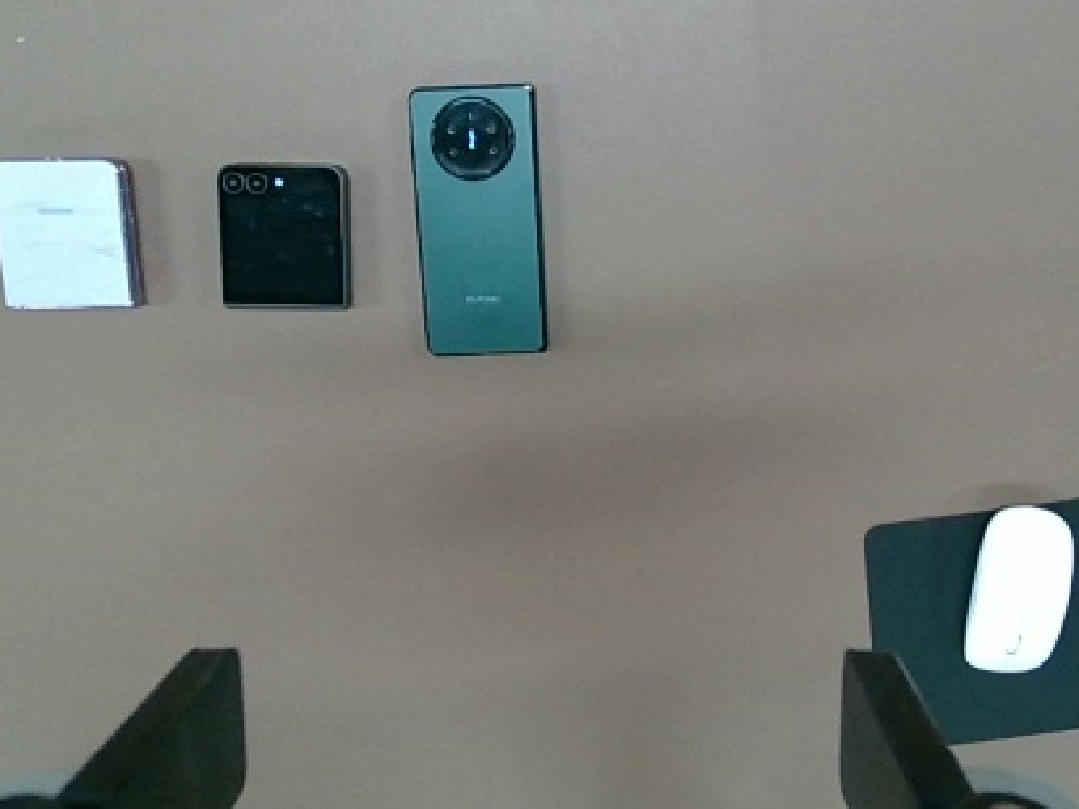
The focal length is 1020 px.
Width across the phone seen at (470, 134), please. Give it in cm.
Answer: 7.2
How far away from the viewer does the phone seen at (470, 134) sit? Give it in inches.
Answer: 22.6
